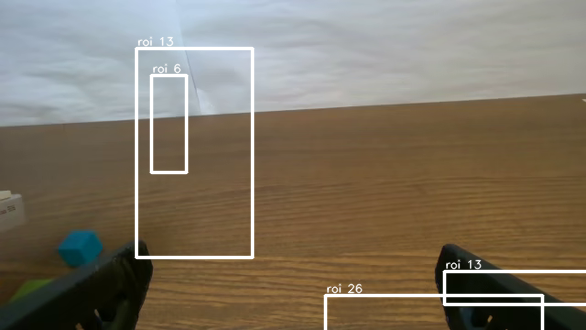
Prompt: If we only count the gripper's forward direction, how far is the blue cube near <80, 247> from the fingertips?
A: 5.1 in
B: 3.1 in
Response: A

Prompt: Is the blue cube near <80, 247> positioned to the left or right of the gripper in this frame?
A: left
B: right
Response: A

